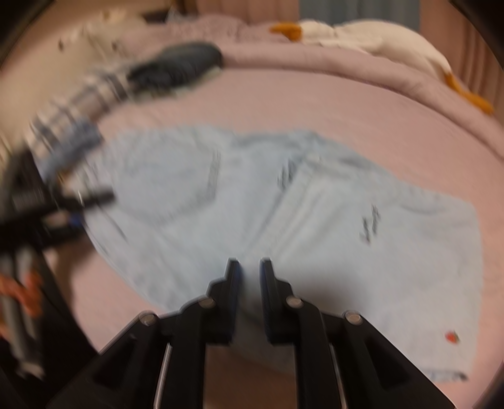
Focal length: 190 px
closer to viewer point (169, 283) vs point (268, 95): Point (169, 283)
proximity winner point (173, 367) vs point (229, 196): Point (173, 367)
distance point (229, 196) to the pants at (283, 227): 0.059 metres
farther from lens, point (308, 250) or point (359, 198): Point (359, 198)
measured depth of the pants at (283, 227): 0.149 metres
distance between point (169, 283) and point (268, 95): 0.348 metres
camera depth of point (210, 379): 0.097 metres
